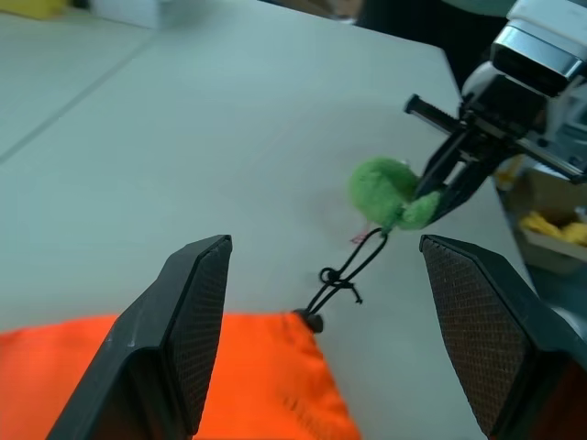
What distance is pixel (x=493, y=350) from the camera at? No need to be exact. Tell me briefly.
The z-distance from the camera to pixel (x=493, y=350) is 7 cm.
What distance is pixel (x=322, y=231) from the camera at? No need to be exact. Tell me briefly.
The z-distance from the camera to pixel (x=322, y=231) is 25 cm.
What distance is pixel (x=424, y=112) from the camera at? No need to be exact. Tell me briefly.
The z-distance from the camera to pixel (x=424, y=112) is 27 cm.
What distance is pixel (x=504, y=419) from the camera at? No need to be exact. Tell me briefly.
The z-distance from the camera to pixel (x=504, y=419) is 6 cm.
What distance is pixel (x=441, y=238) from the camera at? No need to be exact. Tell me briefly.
The z-distance from the camera to pixel (x=441, y=238) is 10 cm.
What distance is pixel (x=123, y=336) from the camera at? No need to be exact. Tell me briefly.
The z-distance from the camera to pixel (x=123, y=336) is 6 cm.
